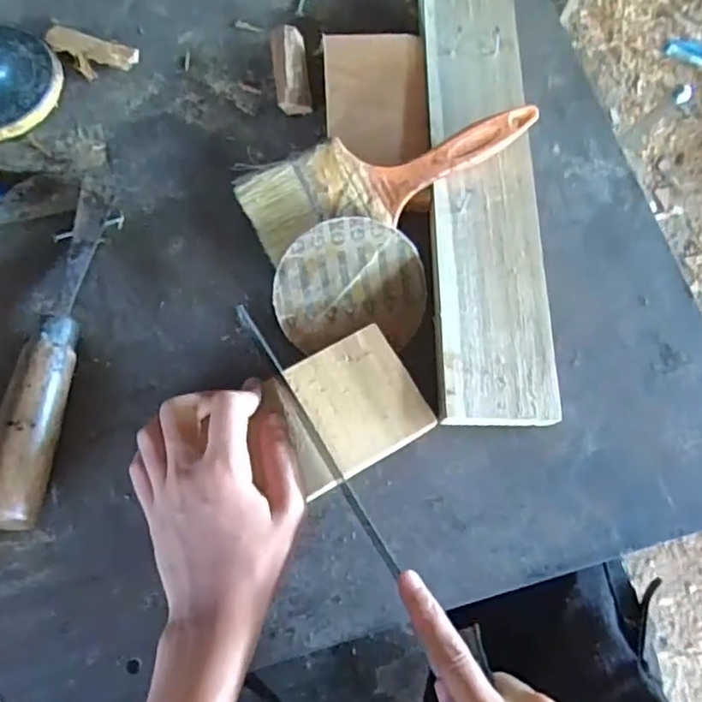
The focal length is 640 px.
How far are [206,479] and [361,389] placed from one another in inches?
4.04

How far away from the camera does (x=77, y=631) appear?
13.03 inches

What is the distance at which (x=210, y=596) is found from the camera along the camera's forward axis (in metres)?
0.30

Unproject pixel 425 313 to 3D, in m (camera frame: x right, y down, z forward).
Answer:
(0.047, -0.023, 0.399)

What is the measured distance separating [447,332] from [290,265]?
10.2cm

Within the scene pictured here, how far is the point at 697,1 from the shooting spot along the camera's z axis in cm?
156.1

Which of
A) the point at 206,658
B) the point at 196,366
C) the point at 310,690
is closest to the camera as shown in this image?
the point at 206,658

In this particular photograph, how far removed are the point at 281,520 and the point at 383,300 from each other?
0.15m

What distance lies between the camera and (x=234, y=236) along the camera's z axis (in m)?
0.41

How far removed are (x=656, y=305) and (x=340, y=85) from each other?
0.26 meters

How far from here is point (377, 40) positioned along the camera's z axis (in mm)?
445

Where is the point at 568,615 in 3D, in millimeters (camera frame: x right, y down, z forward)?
(126, 154, 370)

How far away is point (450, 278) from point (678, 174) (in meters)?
1.29

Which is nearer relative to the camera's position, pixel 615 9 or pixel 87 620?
pixel 87 620

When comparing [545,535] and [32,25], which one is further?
[32,25]

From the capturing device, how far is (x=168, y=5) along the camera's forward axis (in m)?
0.47

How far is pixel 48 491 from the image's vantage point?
350 mm

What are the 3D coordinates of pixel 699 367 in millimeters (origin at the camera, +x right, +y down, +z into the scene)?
(217, 10, 396)

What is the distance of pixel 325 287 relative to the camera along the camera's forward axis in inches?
15.37

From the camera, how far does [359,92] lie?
0.43 meters

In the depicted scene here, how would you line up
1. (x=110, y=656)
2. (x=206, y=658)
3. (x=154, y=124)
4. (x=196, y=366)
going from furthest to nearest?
(x=154, y=124), (x=196, y=366), (x=110, y=656), (x=206, y=658)

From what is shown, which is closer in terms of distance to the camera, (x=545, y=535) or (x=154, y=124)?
(x=545, y=535)

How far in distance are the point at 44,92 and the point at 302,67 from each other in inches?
6.98
